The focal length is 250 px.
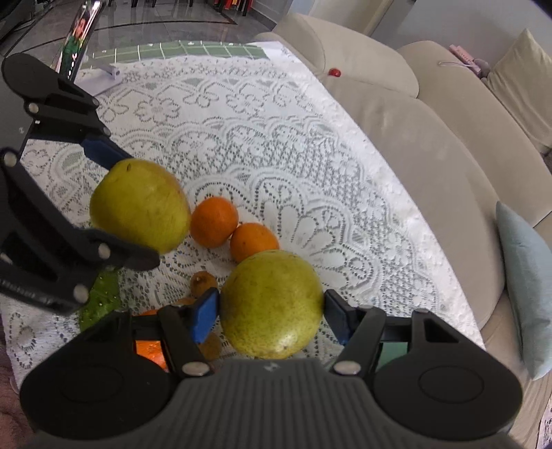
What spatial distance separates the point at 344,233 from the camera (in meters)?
0.307

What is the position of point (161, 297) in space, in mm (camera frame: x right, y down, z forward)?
(-95, 55, 204)

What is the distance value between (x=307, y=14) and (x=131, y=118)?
2.294m

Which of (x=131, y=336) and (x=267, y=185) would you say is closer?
(x=131, y=336)

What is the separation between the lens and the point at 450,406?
1.45 inches

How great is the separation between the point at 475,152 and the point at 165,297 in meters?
1.125

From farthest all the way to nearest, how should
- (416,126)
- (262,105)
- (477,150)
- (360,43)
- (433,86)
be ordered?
1. (433,86)
2. (477,150)
3. (360,43)
4. (416,126)
5. (262,105)

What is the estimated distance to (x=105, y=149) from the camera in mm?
134

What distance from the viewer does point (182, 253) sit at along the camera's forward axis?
23.0 centimetres

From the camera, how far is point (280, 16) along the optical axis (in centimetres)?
166.7

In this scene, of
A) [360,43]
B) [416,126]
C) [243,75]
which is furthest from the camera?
[360,43]

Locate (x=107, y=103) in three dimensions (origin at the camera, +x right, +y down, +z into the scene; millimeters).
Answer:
(-239, -188, 286)

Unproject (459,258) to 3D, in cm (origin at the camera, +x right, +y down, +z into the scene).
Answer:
(35.1, 4.7, 38.9)

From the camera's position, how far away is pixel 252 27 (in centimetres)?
175.6

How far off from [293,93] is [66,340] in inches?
19.92

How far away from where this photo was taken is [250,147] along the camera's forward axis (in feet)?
1.074

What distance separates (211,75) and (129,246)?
395 mm

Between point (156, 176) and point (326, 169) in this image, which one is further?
point (326, 169)

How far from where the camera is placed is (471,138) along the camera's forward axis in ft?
2.494

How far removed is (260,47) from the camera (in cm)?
52.3

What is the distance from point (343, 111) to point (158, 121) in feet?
1.177

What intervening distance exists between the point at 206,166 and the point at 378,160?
0.303 m

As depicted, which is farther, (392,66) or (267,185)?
(392,66)
